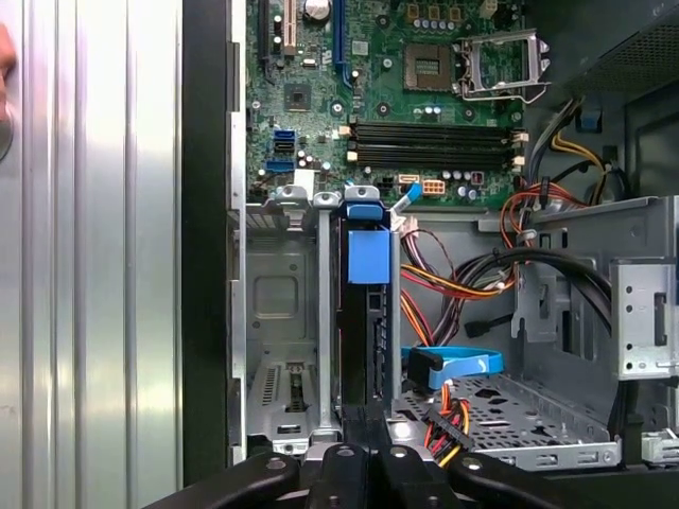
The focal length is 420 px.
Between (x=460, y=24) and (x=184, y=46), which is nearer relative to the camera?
(x=184, y=46)

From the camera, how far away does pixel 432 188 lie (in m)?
0.345

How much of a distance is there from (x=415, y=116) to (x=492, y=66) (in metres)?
0.083

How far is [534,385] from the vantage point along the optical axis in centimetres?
34.7

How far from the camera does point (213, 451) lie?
7.15 inches

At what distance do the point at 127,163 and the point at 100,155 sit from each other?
0.075 feet

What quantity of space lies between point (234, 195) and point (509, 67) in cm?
29.5

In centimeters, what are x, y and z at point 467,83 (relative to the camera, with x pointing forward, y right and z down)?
(35.5, 10.9, -15.1)

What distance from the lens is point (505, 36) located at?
0.346m

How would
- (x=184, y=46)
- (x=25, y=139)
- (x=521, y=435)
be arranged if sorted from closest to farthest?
1. (x=184, y=46)
2. (x=521, y=435)
3. (x=25, y=139)

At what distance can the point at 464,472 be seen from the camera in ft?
0.337

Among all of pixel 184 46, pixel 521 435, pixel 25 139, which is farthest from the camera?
pixel 25 139

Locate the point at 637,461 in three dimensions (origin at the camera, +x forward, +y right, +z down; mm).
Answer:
(212, 152, 103)

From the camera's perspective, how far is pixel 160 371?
0.348 metres

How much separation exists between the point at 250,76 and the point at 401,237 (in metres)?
0.179

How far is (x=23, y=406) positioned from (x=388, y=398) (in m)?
0.308

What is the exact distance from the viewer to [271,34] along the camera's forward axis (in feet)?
1.106

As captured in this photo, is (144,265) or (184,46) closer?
(184,46)

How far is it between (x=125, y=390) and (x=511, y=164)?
1.219 feet

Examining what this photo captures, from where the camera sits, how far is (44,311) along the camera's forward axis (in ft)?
1.107

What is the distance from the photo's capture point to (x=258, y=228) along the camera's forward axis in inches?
13.32

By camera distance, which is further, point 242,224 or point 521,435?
point 521,435

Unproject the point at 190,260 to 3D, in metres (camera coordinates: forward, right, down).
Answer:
(0.181, -0.064, 0.000)
